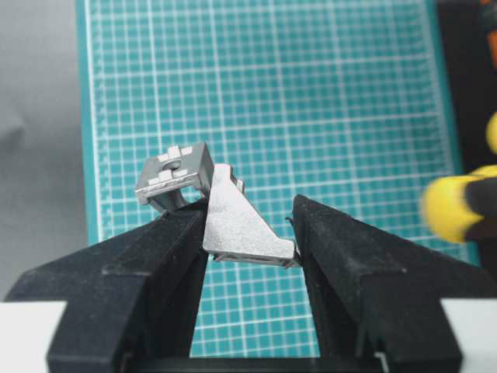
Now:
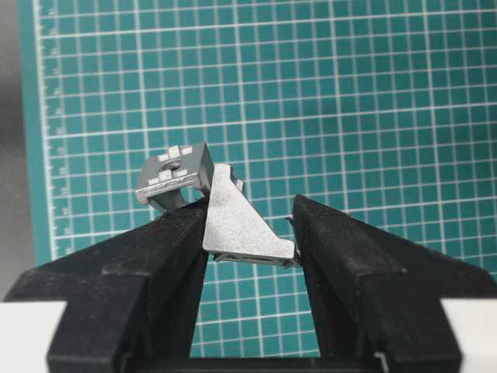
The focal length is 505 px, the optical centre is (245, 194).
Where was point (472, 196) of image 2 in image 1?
[376, 177]
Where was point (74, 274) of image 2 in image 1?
on the gripper
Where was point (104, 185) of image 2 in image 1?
[133, 168]
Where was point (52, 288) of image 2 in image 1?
on the gripper
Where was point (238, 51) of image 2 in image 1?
[220, 84]
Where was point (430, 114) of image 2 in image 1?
[346, 124]
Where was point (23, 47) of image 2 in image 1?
[82, 81]
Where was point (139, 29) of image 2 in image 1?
[156, 70]
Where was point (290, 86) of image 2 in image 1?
[254, 106]
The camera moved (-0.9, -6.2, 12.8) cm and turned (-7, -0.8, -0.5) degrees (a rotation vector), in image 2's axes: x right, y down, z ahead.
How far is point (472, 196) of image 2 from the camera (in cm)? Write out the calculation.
Match in image 1: (376, 177)
Lens distortion: small
Corrected for the turn = (376, 177) rotated by (7, 0.8, 0.5) degrees = (386, 116)
Parallax in x = 386 - 472 = -86 px
Pixels from centre = 386 - 245 = 141 px
Depth = (focal length * move right - pixels from centre * move ahead) / parallax = (505 * (-0.9) - 141 * 12.8) / (-86) = (-454.5 - 1804.8) / (-86) = -2259.3 / (-86) = 26.3 cm
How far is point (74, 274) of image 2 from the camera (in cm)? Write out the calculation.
Match in image 1: it moves with the camera, so can't triangulate
Depth by eye ≈ 8.5 cm
